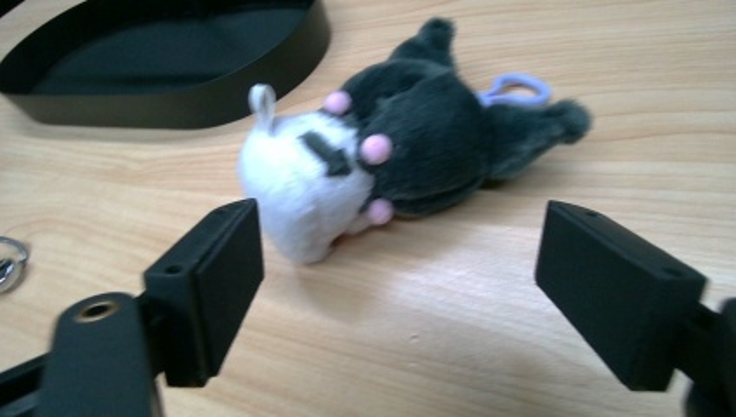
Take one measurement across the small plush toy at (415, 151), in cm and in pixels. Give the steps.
Physical size ~ 6.2 cm
Edge pixels: (379, 63), (439, 209)
Apparent size = sqrt((439 - 379)**2 + (209 - 63)**2) = 158 px
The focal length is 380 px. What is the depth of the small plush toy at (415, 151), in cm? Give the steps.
Depth = focal length * physical size / apparent size = 380 * 6.2 / 158 = 14.9 cm
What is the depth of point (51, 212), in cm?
23.0
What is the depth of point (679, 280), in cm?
6.2
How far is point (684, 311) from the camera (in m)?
0.06
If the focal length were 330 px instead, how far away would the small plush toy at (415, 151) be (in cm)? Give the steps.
Depth = focal length * physical size / apparent size = 330 * 6.2 / 158 = 12.9 cm
